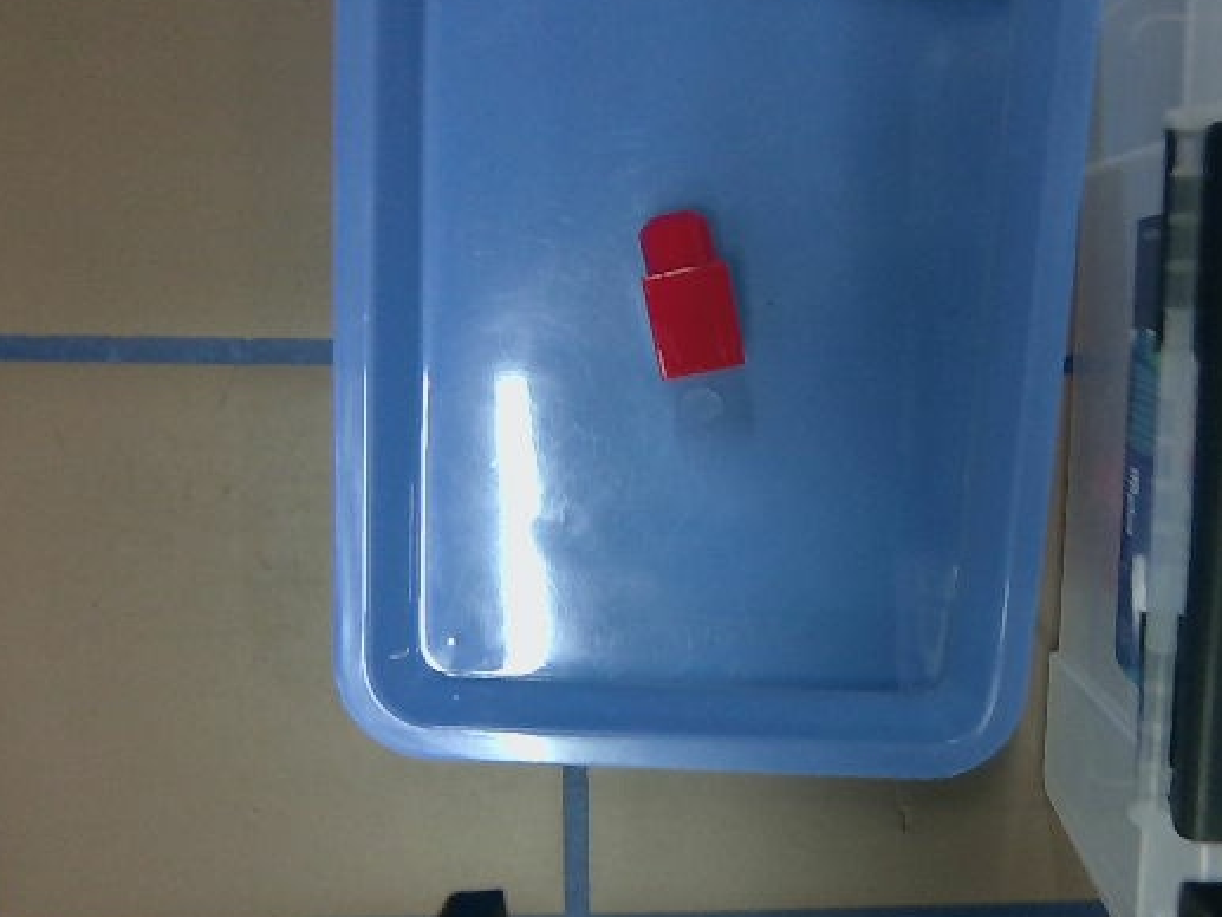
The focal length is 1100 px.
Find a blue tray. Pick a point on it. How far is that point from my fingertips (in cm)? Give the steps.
Where the fingertips would meet: pixel (835, 910), depth ≈ 16.0 cm
Blue tray: pixel (762, 566), depth ≈ 41.4 cm
Ahead = object depth - fingertip depth = 41.4 - 16.0 = 25.4 cm
Right of the fingertips ≈ -0.8 cm
Down from the fingertips ≈ -3.9 cm
Total distance = sqrt(ahead^2 + right^2 + down^2) = sqrt(25.4^2 + (-0.8)^2 + (-3.9)^2) = 25.7 cm
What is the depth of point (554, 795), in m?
0.421
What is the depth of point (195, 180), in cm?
36.9
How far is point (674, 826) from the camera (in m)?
0.429
